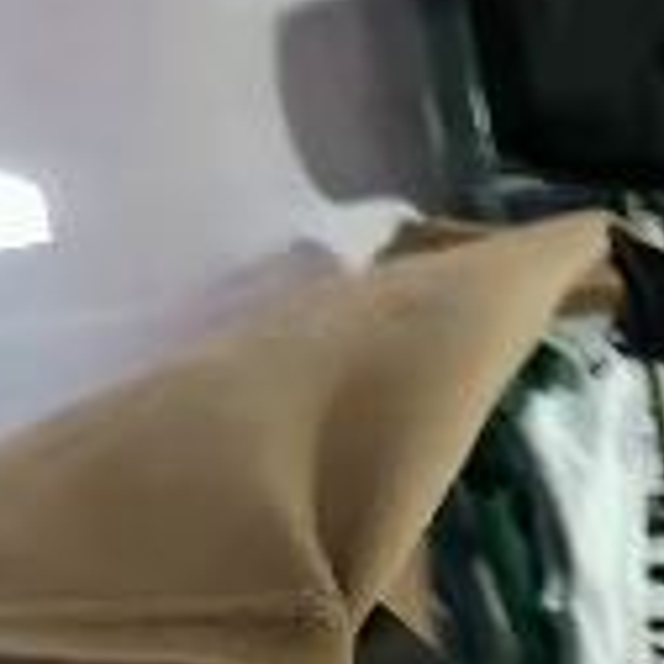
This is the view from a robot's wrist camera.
[request] Answer this for the image: the surface at [50, 50] closer to the camera than the surface at [587, 376]?
[reply] yes
[request] Looking at this photo, what's the depth of the surface at [540, 635]?
[reply] 100.3 cm
[request] Any idea how far the surface at [260, 108] is from the surface at [587, 376]?
[reply] 48.2 cm
[request] Figure out the depth difference between the surface at [461, 487] and the closer surface at [260, 108]
[reply] 29.0 cm
[request] Who's farther from the camera here, the surface at [324, 234] or the surface at [450, 624]?
[reply] the surface at [450, 624]
